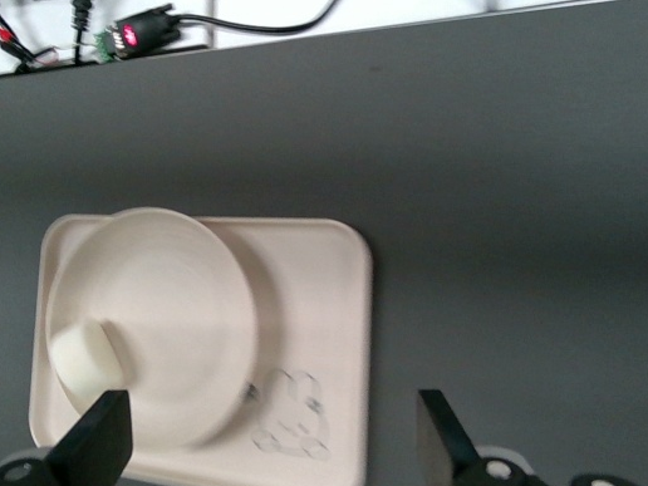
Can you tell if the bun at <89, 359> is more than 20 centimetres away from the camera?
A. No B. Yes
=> B
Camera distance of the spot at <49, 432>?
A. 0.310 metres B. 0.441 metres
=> B
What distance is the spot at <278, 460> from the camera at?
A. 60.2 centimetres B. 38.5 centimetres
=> B
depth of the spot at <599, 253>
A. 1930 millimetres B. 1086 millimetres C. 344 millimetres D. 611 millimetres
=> C
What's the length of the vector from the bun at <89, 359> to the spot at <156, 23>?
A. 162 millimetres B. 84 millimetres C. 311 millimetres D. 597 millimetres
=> C
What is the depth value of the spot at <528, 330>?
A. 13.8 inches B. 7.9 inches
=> A
